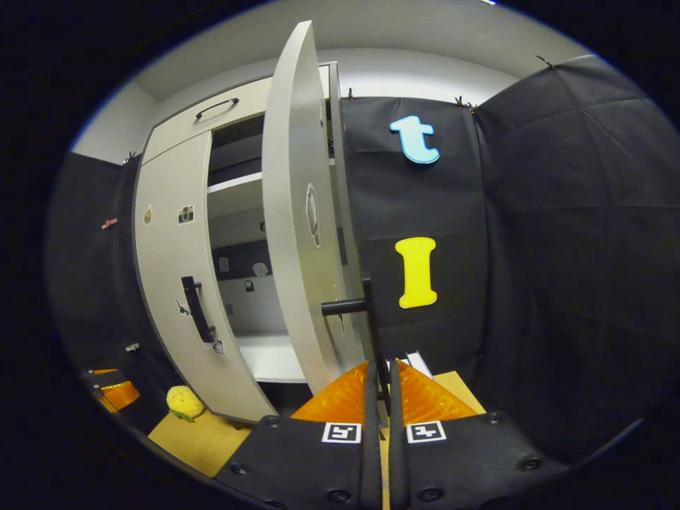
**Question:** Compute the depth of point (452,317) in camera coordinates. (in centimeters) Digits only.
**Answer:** 75.4

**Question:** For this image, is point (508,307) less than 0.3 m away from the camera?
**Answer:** No

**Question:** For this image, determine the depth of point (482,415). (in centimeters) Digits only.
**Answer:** 5.2

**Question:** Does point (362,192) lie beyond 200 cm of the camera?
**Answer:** No

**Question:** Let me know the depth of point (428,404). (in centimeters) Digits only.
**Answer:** 7.4

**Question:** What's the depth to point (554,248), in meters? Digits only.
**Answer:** 0.456

